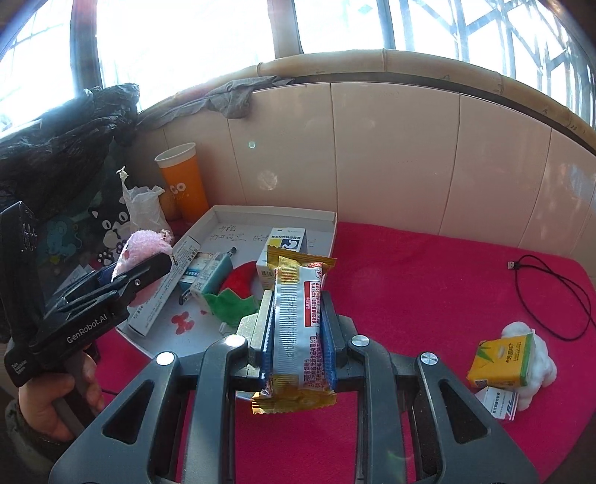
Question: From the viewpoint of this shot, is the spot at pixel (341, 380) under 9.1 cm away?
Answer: yes

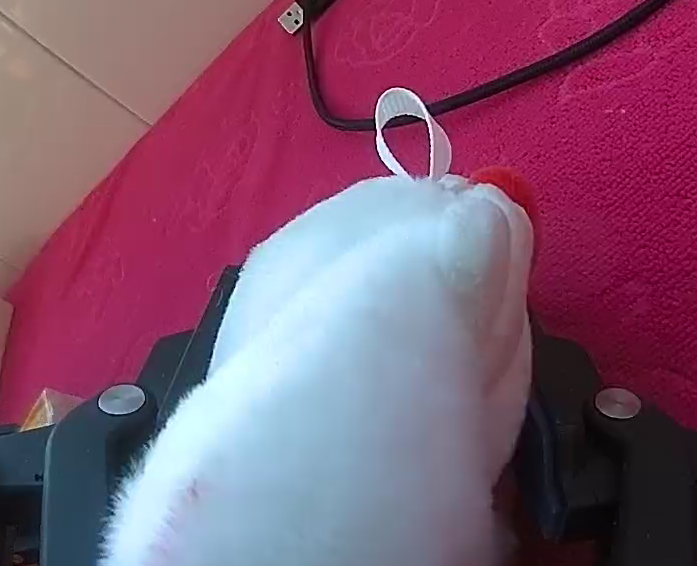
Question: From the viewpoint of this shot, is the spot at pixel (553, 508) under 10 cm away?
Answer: yes

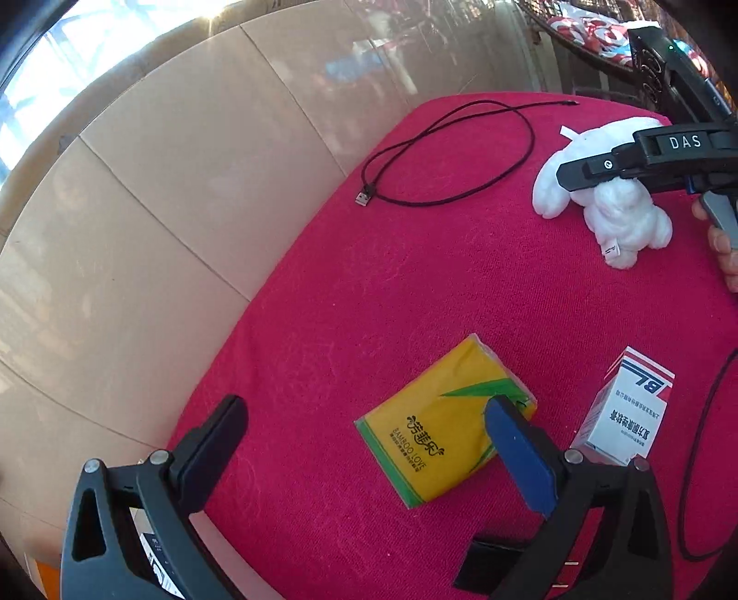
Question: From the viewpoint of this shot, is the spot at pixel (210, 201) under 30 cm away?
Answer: yes

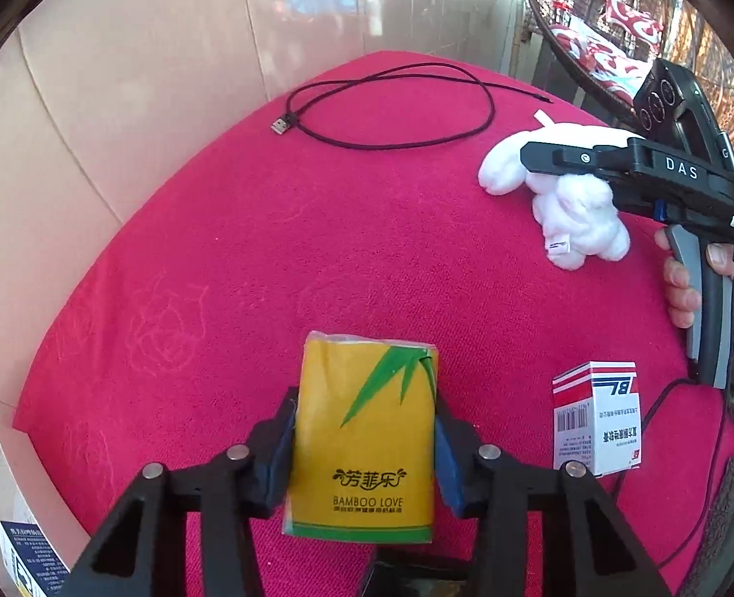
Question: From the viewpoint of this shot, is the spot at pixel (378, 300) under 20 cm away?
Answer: yes

